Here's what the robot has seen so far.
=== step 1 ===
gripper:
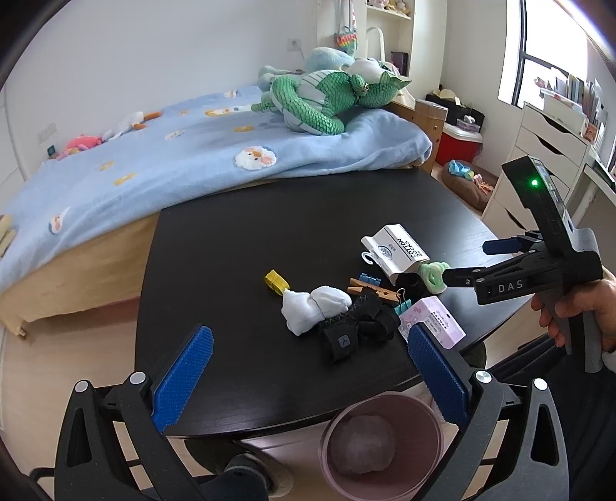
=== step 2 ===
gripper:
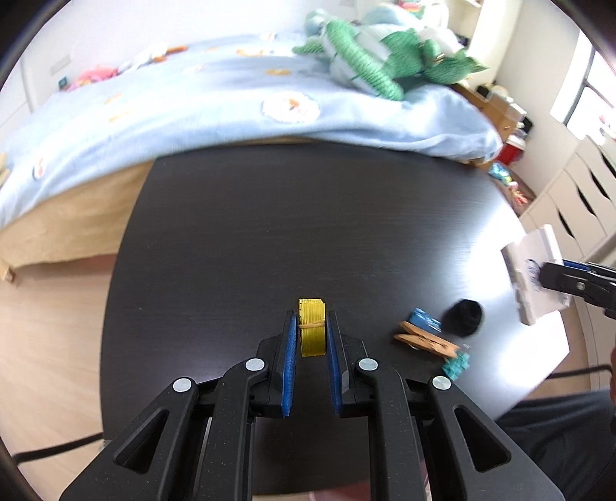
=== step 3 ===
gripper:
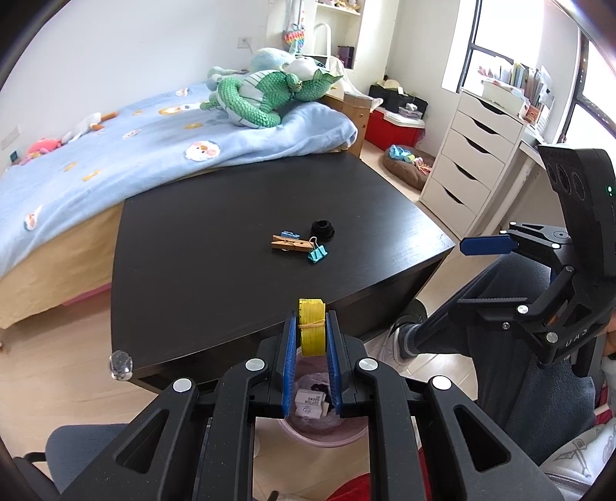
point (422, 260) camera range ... 364 mm
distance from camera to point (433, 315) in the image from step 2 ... 197 mm
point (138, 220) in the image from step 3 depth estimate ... 358 mm
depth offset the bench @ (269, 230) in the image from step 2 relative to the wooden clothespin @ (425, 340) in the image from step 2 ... 55 mm
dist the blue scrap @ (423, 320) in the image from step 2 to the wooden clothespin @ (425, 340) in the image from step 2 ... 20 mm
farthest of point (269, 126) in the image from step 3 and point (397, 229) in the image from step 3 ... point (269, 126) in the image from step 3
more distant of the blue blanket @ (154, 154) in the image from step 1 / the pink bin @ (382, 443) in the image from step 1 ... the blue blanket
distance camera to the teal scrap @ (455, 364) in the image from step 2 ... 164 mm
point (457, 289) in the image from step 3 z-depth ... 850 mm
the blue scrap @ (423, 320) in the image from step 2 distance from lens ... 183 mm
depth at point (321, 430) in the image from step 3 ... 466 mm
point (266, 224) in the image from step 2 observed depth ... 229 mm
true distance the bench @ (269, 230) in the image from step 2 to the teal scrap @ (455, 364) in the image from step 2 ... 213 mm
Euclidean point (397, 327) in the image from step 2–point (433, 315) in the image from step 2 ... 43 mm
